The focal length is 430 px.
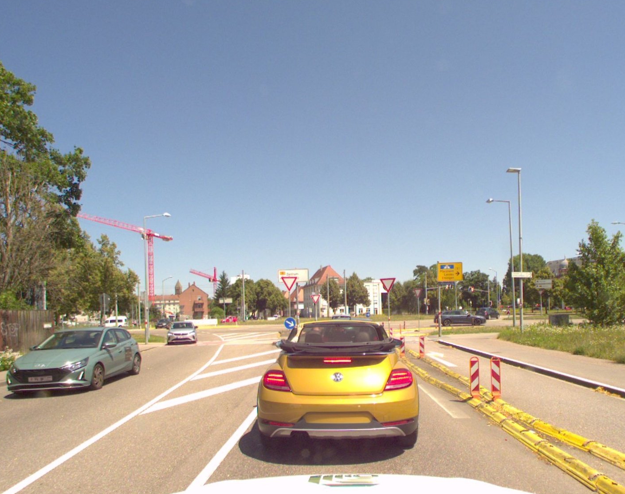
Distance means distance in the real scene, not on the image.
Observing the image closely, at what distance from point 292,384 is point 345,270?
2854 inches

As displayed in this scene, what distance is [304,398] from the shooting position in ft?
13.6

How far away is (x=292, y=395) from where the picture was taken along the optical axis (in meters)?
4.26

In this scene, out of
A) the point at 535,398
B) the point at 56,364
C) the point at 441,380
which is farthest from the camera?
the point at 56,364

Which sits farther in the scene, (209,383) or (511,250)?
(511,250)

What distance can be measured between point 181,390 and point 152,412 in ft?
7.44

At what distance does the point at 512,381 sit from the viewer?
8.76 m

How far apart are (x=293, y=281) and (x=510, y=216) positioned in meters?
19.7

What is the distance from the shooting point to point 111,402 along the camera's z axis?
26.5ft

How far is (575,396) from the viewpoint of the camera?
705cm

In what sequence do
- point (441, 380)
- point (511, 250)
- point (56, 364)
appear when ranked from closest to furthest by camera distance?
point (441, 380) < point (56, 364) < point (511, 250)

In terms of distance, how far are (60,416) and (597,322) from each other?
83.3 ft

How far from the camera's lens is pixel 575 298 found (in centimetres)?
2265

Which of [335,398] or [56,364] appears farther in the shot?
[56,364]

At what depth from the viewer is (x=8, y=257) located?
18353 mm

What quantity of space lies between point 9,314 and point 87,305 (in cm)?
2760

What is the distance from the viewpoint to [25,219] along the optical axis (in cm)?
1874

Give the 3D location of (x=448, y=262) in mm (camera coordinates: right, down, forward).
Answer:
(8221, 947, 25309)

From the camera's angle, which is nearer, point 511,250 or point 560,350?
point 560,350

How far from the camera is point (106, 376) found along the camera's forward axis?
411 inches

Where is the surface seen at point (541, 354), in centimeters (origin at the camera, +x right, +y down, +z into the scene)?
(709, 326, 1248)

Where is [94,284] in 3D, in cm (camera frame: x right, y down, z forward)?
(-1895, 345, 3889)

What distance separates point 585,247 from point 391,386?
76.4ft
